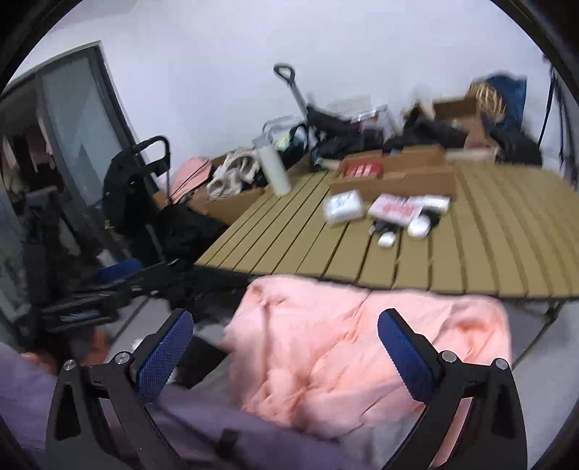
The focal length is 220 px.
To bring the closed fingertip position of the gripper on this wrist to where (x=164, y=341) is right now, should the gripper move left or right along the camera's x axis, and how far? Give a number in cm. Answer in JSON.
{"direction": "left", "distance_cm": 5.2}

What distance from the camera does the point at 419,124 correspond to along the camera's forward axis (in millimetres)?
551

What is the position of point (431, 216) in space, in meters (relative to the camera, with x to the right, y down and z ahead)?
(0.275, -0.054, 0.354)

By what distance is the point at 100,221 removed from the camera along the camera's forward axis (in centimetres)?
127.9

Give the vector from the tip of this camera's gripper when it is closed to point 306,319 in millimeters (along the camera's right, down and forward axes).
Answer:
(28, 67, 172)

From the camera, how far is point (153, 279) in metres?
0.159

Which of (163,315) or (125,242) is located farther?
(163,315)

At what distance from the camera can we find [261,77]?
42.71 inches

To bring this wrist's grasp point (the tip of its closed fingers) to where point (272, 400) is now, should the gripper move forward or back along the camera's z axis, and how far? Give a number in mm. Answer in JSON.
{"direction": "forward", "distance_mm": 68}

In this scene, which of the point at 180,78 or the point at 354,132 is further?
the point at 180,78

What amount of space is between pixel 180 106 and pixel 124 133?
51.0cm

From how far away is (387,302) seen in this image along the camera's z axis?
0.926 ft

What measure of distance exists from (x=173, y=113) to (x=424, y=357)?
6.712ft

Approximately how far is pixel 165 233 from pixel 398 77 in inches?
54.94

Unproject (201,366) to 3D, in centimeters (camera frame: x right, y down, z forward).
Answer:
(-13.8, 19.9, 30.8)

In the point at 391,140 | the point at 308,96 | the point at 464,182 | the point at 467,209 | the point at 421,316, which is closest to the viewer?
the point at 421,316

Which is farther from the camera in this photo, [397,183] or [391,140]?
[391,140]

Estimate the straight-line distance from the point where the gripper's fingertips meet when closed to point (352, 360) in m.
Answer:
0.144

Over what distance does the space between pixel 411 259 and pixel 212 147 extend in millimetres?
1687

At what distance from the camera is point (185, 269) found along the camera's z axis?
926 mm

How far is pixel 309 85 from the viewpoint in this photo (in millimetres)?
1020

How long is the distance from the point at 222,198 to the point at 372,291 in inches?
34.12

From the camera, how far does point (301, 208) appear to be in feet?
2.062

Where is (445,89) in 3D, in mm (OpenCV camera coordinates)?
(789, -770, 679)

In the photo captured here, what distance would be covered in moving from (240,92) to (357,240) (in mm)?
1345

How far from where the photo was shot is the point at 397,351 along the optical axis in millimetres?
84

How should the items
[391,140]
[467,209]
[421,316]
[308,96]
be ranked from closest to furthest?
[421,316], [467,209], [391,140], [308,96]
